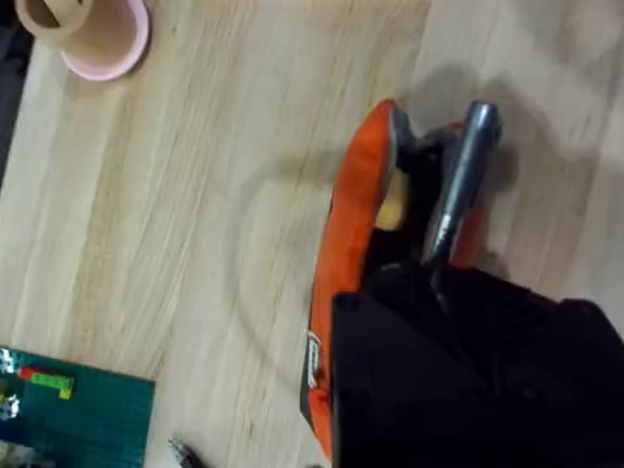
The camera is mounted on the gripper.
Prompt: Tell me the distance from the viewpoint to the surface at (401, 22).
Response: roughly 0.345 m

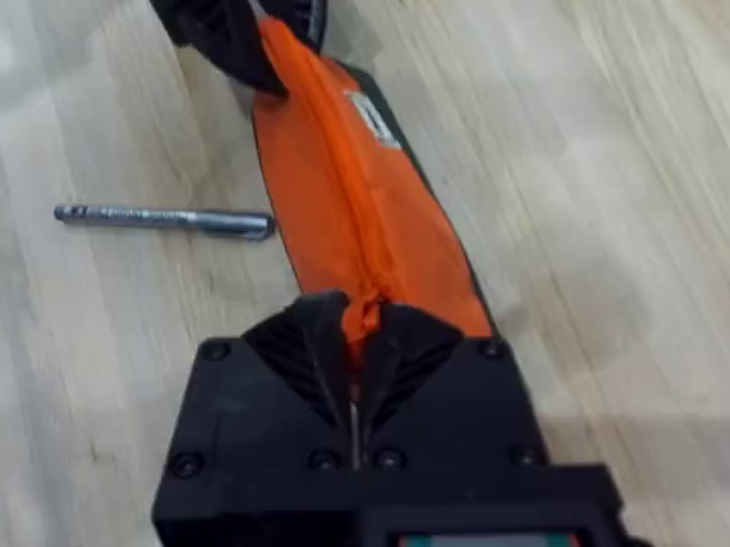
Prompt: Tell me the distance from the viewpoint to the surface at (642, 458).
Response: roughly 0.272 m

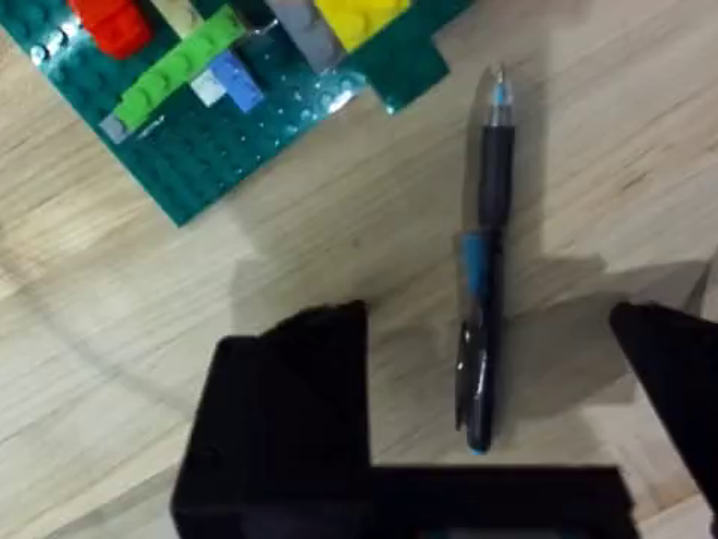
Prompt: Tell me the distance from the viewpoint to the surface at (141, 312).
Response: roughly 0.205 m

